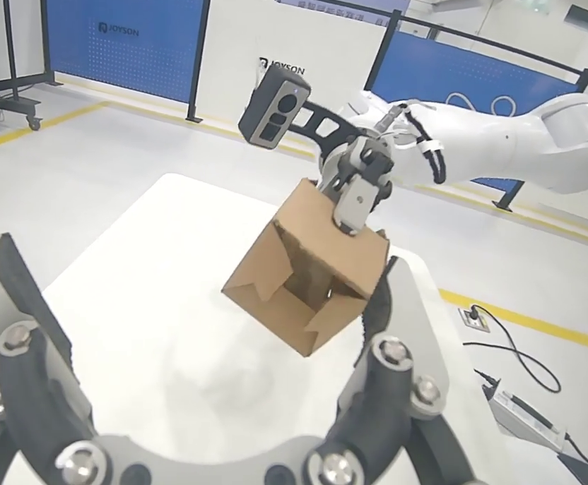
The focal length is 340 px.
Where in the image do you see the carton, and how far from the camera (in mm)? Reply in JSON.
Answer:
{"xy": [304, 279], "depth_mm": 237}

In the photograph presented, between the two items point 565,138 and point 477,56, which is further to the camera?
point 477,56

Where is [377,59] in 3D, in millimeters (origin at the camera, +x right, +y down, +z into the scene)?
(641, -1426, 2806)

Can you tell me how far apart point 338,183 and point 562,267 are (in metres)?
2.92

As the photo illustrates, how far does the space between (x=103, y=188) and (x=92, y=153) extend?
494 millimetres

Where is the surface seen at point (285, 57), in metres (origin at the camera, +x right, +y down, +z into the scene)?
(-0.065, -1.524, 2.817)

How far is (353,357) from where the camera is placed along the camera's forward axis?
0.47m

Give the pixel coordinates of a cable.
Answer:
(516, 351)

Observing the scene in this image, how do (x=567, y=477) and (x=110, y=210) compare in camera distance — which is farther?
(x=110, y=210)

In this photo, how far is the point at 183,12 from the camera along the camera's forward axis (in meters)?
2.62

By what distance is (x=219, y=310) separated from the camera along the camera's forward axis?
44.8cm

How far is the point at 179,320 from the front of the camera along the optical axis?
0.41 m

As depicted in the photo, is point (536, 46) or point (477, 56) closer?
point (477, 56)

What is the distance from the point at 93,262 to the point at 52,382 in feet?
1.41

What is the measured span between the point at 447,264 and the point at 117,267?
6.853ft

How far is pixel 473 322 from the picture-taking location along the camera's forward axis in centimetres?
177.0

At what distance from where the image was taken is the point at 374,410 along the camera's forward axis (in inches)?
2.88

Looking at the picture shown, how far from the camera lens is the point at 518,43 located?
16.708 feet

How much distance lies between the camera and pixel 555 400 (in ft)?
4.91
